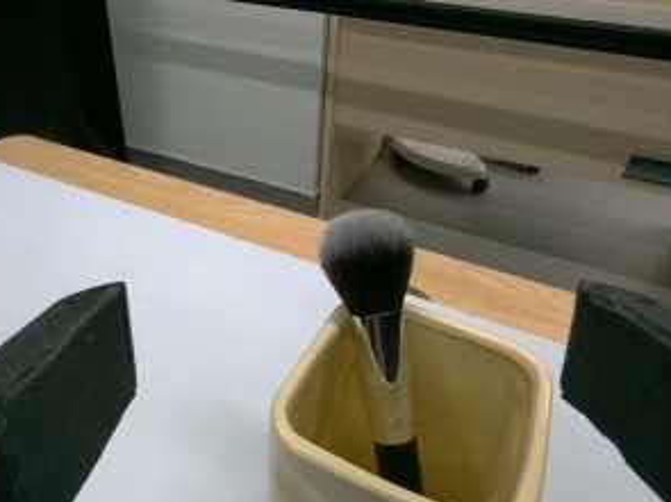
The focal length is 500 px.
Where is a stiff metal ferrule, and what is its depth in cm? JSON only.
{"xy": [378, 346], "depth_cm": 18.1}
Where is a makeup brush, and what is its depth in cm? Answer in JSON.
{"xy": [369, 237], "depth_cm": 17.3}
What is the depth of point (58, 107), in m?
1.422
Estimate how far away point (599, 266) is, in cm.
145.4
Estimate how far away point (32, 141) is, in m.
0.614
